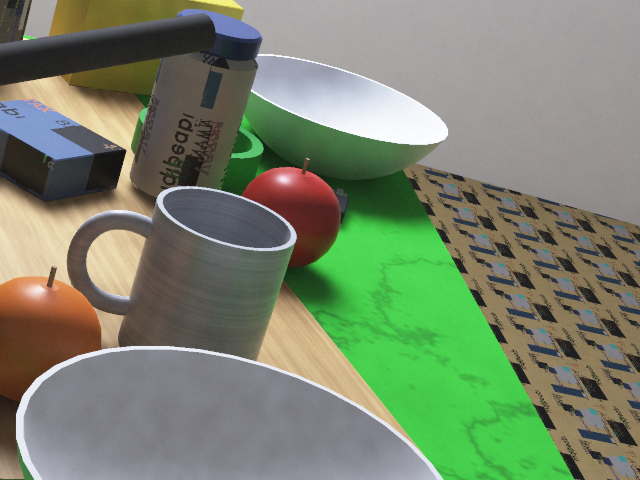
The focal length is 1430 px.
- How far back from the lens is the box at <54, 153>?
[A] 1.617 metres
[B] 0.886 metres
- B
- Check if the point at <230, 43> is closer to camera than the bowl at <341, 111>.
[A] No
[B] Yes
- B
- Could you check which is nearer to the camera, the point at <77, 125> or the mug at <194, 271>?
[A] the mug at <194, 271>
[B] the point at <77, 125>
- A
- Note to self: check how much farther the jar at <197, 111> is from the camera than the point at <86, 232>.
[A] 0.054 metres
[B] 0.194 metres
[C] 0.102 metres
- B
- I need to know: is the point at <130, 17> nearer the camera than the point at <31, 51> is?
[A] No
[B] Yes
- A
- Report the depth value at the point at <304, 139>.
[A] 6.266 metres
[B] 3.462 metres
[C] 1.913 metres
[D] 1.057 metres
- D
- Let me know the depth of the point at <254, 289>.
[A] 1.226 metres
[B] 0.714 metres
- B
